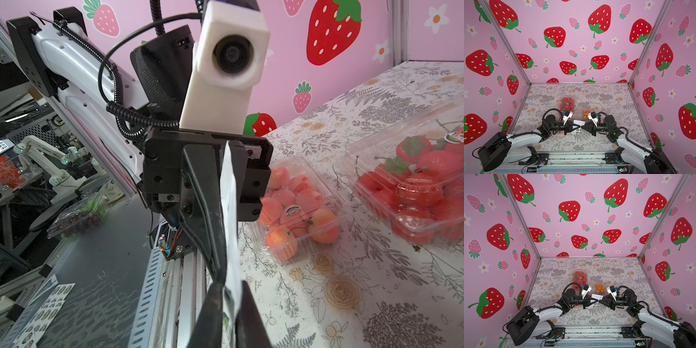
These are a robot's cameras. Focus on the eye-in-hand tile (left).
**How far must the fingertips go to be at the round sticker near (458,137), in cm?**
It's 31.8cm.

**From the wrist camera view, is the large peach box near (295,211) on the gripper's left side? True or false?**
false

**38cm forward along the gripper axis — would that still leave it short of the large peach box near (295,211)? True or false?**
false

